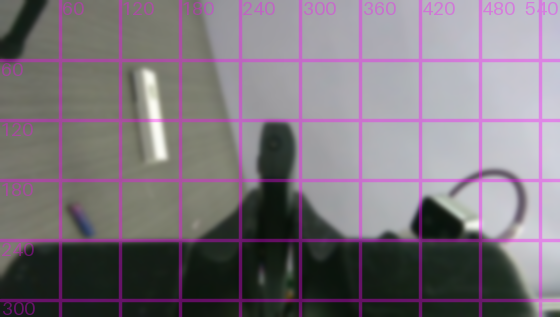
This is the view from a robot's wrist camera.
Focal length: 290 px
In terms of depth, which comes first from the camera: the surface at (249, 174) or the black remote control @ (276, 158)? the black remote control @ (276, 158)
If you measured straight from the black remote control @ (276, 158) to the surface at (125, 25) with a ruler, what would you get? 503 millimetres
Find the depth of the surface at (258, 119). 821 millimetres
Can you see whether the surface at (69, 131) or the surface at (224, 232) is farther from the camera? the surface at (69, 131)
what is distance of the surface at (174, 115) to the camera 558 millimetres
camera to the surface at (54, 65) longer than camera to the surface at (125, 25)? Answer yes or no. no
